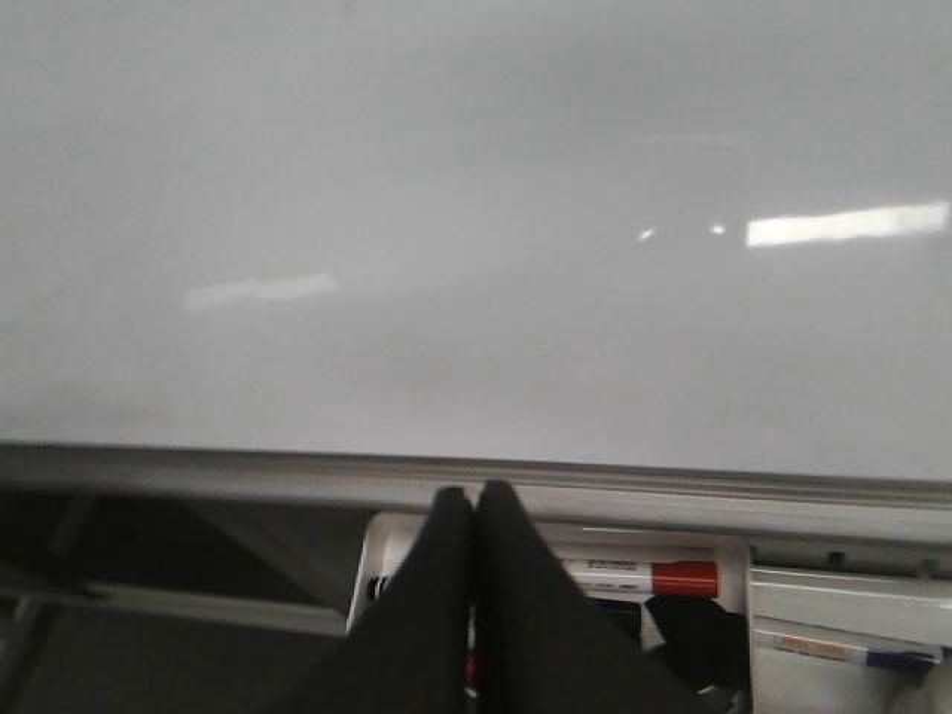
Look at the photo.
[request] lateral offset of the marker @ (914, 658) from the end effector's fingertips.
[reply] Right: 20.7 cm
[request] Ignoring left-right and up-down, how far ahead of the fingers along the tool axis is the marker @ (914, 658)?
[reply] 17.2 cm
[request] From the gripper's perspective, how far above or below its aim is the marker @ (914, 658)?
[reply] Down: 19.2 cm
